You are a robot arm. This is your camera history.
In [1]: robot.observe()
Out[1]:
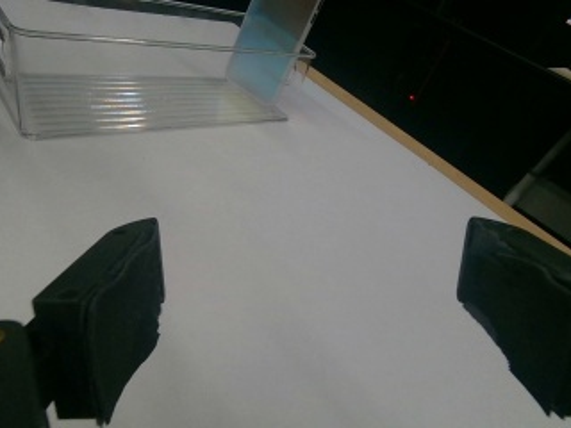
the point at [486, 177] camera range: 164.1 centimetres
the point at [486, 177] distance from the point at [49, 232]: 173.9 centimetres
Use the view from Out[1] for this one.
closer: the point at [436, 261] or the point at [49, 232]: The point at [49, 232]
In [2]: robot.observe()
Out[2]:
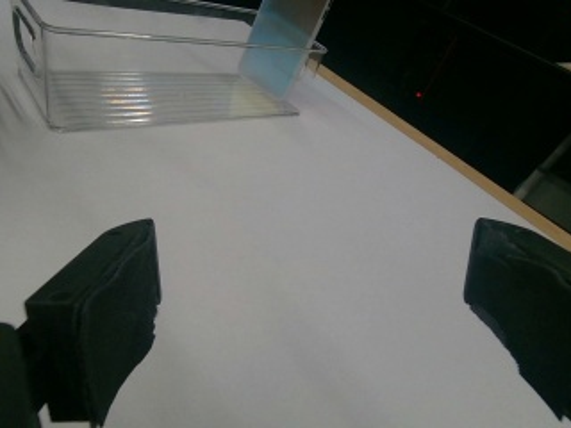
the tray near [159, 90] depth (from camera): 36.4 centimetres
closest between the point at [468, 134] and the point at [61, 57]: The point at [61, 57]
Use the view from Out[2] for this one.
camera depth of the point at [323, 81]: 54.5 centimetres
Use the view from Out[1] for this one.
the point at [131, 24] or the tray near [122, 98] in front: The tray near [122, 98]
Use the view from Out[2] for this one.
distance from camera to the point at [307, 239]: 27.4 centimetres
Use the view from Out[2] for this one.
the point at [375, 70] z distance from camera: 161.4 centimetres
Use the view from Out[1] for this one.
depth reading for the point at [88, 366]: 6.1 centimetres
